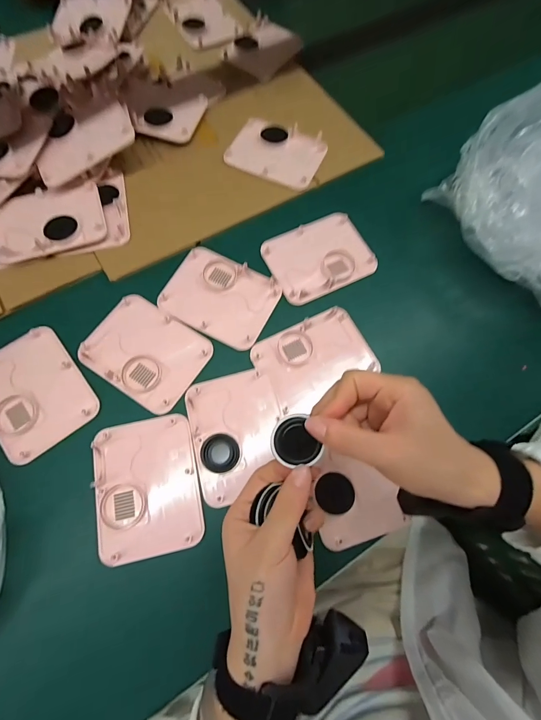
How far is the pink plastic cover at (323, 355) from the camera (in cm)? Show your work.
Edge pixels: (271, 385), (362, 335)
Actual span ~ 11.7 cm
Apparent span = sqrt((362 - 271)**2 + (385 - 335)**2) = 104 px
Focal length ~ 330 px
Distance = focal length * actual span / apparent span = 330 * 11.7 / 104 = 37.1 cm
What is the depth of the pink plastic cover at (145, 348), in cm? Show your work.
Edge pixels: (99, 323), (189, 386)
Actual span ~ 12.2 cm
Apparent span = sqrt((189 - 99)**2 + (386 - 323)**2) = 110 px
Distance = focal length * actual span / apparent span = 330 * 12.2 / 110 = 36.6 cm
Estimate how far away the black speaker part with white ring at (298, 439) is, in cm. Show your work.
Edge pixels: (294, 415), (294, 468)
Actual span ~ 3.8 cm
Apparent span = 468 - 415 = 53 px
Distance = focal length * actual span / apparent span = 330 * 3.8 / 53 = 23.7 cm
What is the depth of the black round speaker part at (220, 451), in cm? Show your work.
Edge pixels: (220, 433), (220, 474)
Actual span ~ 4.1 cm
Apparent span = 474 - 433 = 41 px
Distance = focal length * actual span / apparent span = 330 * 4.1 / 41 = 33.0 cm
